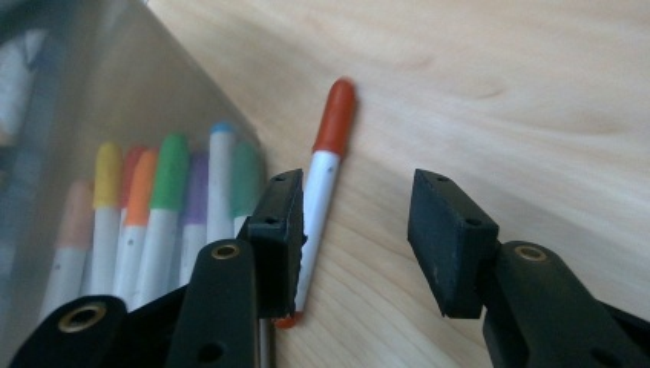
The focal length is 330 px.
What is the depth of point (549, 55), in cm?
16.4
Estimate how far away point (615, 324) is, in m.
0.054
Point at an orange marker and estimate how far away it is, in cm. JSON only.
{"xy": [137, 218], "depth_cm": 17.7}
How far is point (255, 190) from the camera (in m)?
0.184
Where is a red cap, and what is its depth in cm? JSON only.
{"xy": [342, 100], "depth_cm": 18.3}
